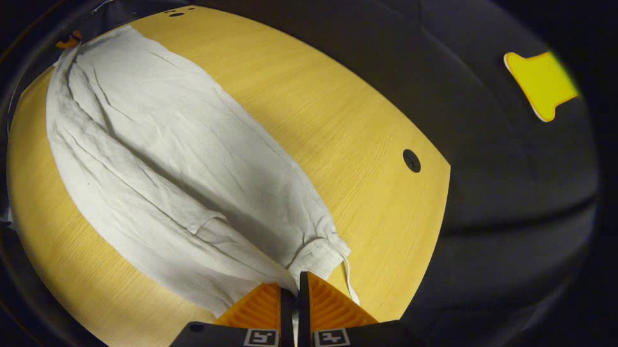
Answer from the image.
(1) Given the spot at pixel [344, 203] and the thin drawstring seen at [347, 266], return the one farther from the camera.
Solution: The spot at pixel [344, 203]
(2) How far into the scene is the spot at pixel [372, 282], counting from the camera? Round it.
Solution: Approx. 8 inches
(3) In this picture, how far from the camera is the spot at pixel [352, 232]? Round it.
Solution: Approx. 9 inches
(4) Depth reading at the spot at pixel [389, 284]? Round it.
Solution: Approx. 8 inches
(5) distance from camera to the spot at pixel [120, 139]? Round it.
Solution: Approx. 5 inches
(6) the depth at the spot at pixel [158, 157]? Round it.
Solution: Approx. 6 inches
